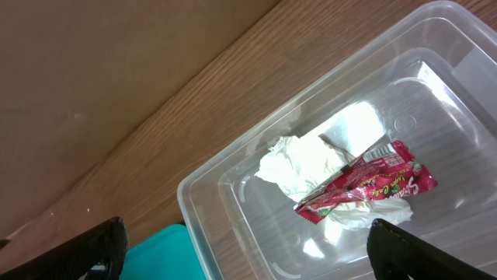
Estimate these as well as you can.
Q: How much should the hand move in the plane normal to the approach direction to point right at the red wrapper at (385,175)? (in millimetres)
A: It's 137 millimetres to the right and 64 millimetres down in the gripper's frame.
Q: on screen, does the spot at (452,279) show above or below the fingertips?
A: In the picture, the spot at (452,279) is below the fingertips.
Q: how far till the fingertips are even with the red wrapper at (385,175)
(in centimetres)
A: 14.0 centimetres or so.
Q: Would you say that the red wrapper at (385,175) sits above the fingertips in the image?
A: Yes.
